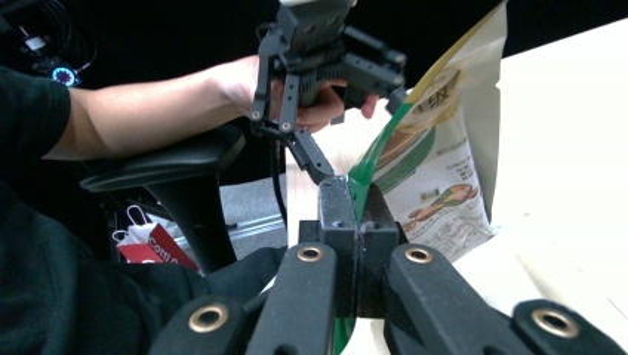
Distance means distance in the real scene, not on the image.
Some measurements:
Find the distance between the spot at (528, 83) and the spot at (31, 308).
roughly 55.6 centimetres
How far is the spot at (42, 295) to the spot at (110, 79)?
103.3 centimetres
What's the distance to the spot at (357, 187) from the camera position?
That's 9.4 centimetres.
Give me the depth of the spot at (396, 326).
It's about 7.3 centimetres away.
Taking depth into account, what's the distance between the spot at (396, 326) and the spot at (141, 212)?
128.9 centimetres or so.
